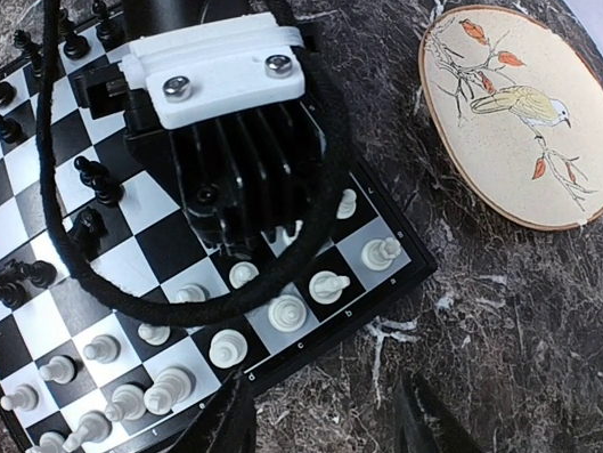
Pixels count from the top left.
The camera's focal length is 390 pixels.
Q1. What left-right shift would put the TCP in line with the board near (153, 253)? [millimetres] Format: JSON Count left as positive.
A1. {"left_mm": 94}

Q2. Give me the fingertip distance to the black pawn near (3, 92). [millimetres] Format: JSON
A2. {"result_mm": 274}

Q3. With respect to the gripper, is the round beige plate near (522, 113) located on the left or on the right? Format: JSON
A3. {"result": "right"}

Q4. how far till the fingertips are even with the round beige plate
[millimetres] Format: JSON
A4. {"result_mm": 216}

